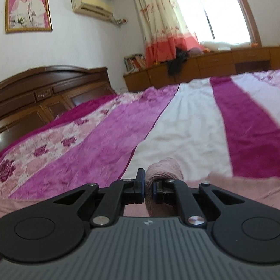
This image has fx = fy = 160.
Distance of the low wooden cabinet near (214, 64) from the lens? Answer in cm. 189.6 centimeters
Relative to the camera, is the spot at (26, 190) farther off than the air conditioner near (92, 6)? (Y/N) N
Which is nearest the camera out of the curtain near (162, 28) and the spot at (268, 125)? the spot at (268, 125)
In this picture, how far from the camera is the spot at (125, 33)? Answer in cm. 243.6 centimeters
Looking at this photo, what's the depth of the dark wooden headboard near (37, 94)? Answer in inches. 43.7 inches
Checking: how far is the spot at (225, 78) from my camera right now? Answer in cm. 107.1 centimeters
